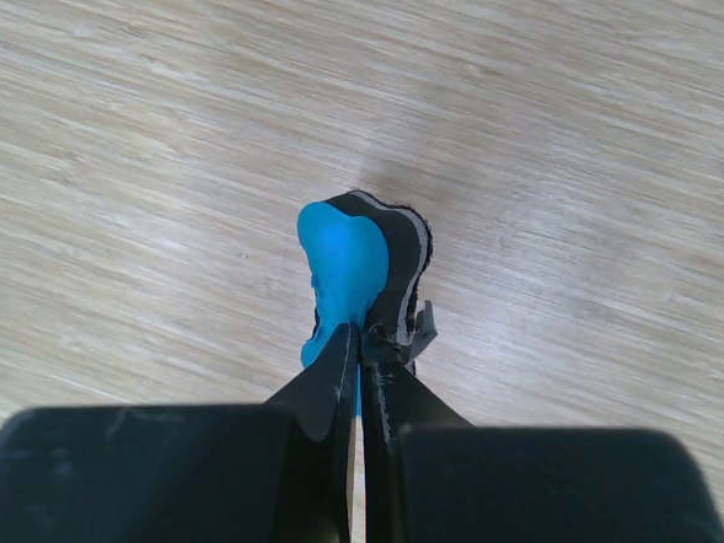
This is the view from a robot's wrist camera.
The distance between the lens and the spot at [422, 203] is 21 centimetres.
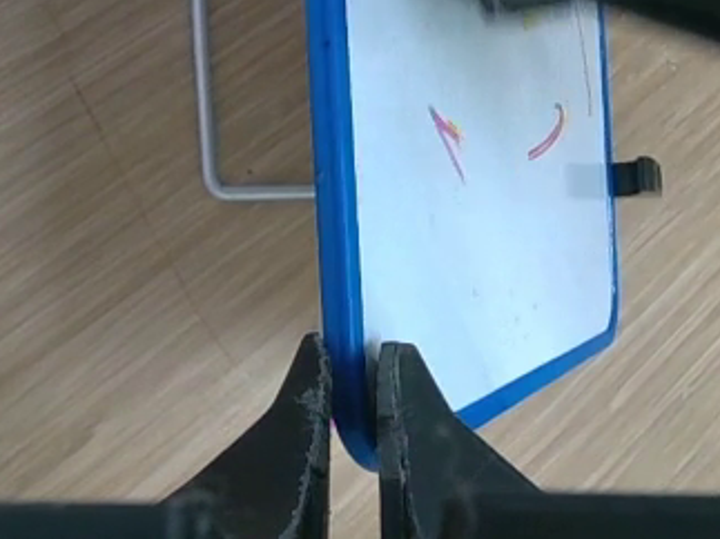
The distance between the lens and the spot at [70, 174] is 27 centimetres.
